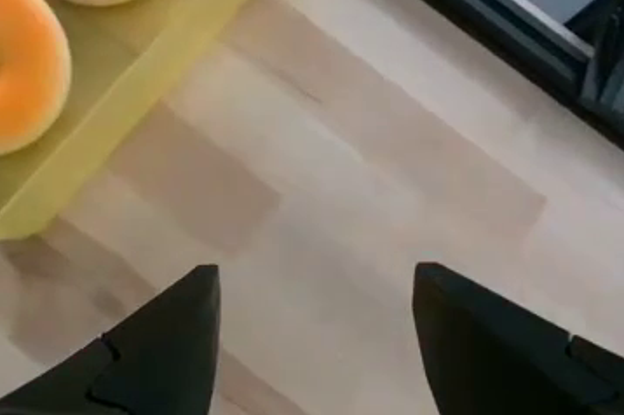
From the wrist cam's point of view, where is the black frame rail relative to the gripper's aim, horizontally and vertically?
A) 15.3 cm left, 1.0 cm up
B) 15.3 cm right, 1.0 cm up

B)

What's the range from the camera to the black frame rail?
A) 30.2 cm
B) 64.0 cm
C) 6.8 cm
D) 14.3 cm

A)

